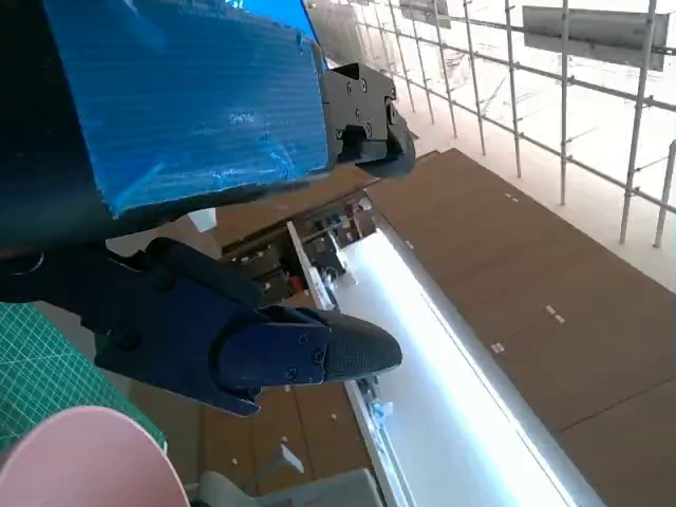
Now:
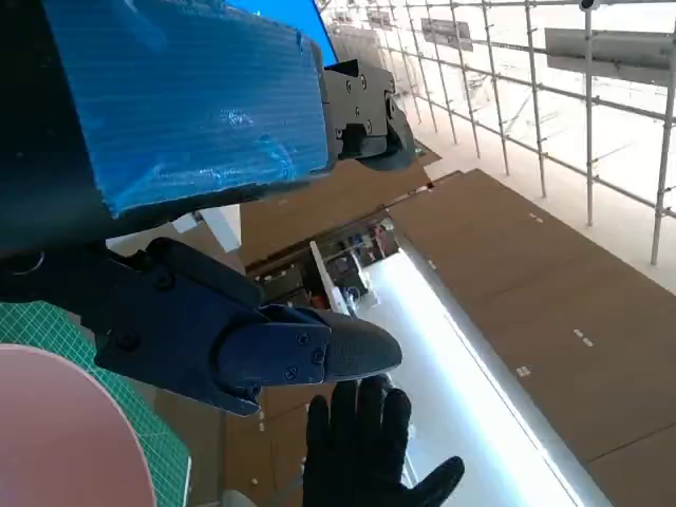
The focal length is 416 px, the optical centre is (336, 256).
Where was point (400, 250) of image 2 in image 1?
[378, 230]
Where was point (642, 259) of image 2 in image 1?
[611, 238]
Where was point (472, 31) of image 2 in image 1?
[450, 7]
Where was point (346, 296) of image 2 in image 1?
[324, 276]
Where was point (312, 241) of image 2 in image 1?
[289, 221]
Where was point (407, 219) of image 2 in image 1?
[385, 199]
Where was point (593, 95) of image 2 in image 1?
[568, 75]
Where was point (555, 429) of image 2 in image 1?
[527, 402]
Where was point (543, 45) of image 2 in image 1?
[520, 24]
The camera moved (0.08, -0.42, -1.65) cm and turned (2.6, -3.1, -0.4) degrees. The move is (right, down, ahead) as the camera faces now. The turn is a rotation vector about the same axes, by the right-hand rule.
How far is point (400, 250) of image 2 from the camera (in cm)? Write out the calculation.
Same point in image 1: (378, 230)
Lens distortion: small
With the camera's turn undone = (378, 230) rotated by (-2.6, 3.1, 0.4) degrees = (401, 249)
Shift in x = 401 - 400 = 1 px, too small to triangulate
Depth ≈ 347.4 cm
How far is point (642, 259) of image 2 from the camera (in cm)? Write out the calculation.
Same point in image 1: (611, 238)
Lens distortion: small
With the camera's turn undone = (611, 238) rotated by (-2.6, 3.1, 0.4) degrees = (644, 259)
Shift in x = 644 - 642 = 2 px, too small to triangulate
Depth ≈ 263.1 cm
